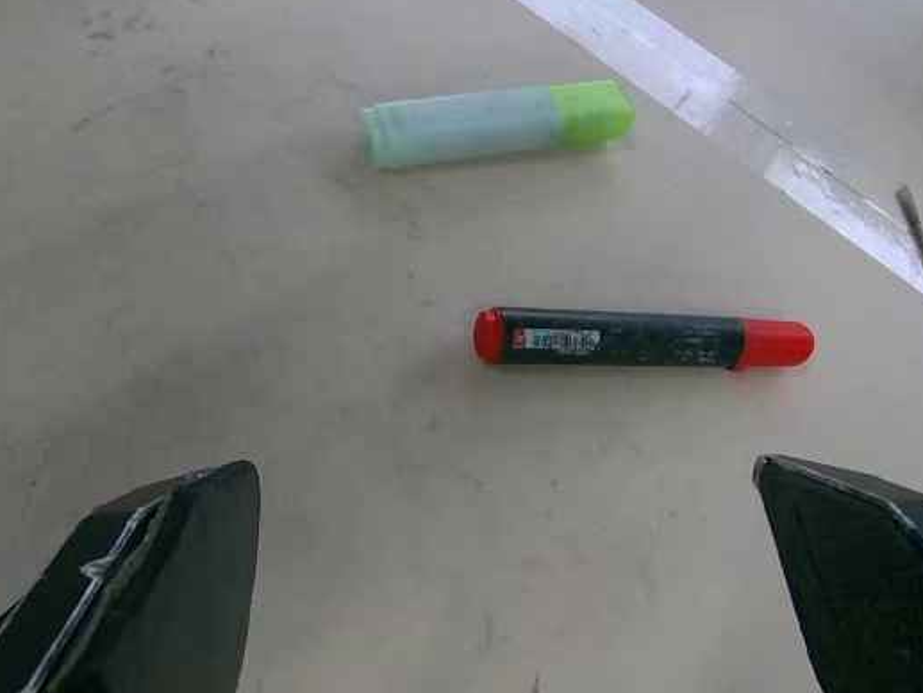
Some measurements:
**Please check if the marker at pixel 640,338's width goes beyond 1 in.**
No

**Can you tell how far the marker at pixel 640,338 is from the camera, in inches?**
It's 8.1 in away.

